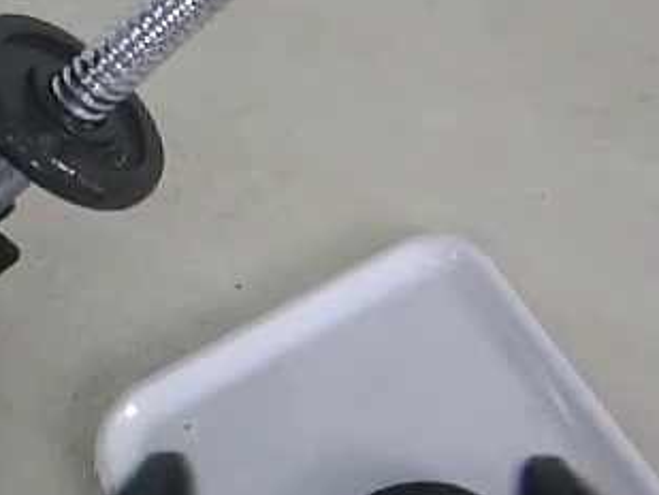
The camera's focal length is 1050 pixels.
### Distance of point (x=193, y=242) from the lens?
Around 0.538 m.

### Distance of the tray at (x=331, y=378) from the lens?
Around 0.474 m.

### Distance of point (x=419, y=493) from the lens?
Around 0.416 m.

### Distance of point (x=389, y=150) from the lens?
Around 0.545 m.

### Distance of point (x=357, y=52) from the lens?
Around 0.594 m.

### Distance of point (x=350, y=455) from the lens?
Around 0.449 m.

